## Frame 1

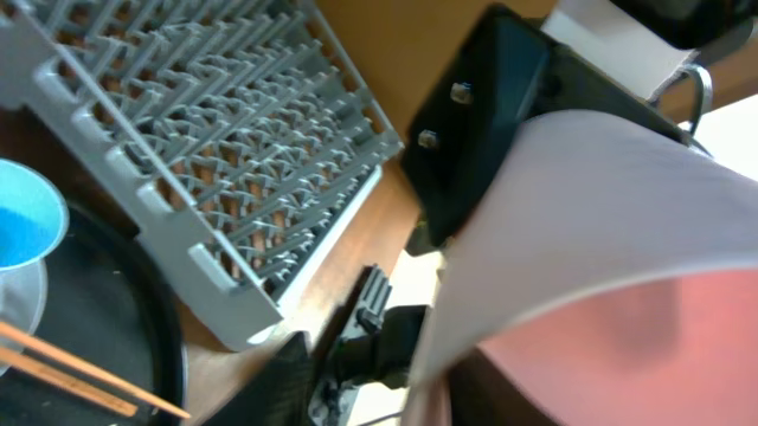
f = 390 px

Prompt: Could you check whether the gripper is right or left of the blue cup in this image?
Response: right

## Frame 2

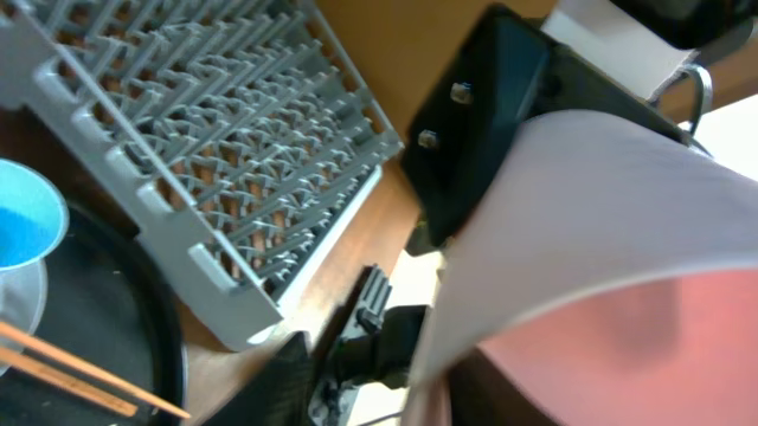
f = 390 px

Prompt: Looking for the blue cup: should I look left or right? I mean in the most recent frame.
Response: left

